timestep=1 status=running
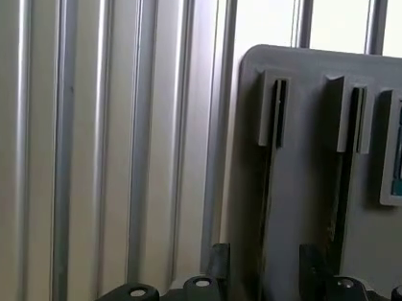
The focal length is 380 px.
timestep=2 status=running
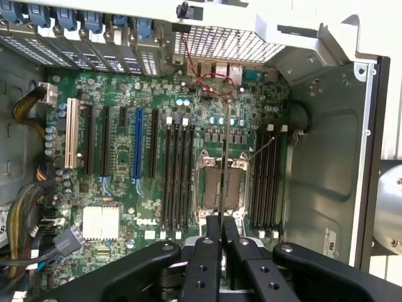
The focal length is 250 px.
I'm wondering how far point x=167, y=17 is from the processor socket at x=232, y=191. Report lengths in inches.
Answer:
9 in
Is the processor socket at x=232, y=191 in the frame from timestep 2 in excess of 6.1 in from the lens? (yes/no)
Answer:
yes
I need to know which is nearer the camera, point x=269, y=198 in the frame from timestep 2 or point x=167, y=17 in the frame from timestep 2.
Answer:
point x=167, y=17 in the frame from timestep 2
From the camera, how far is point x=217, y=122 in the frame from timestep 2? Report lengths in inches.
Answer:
14 in
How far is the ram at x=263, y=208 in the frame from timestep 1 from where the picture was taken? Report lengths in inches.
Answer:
8 in
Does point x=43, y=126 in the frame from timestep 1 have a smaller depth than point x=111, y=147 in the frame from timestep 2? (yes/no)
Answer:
yes
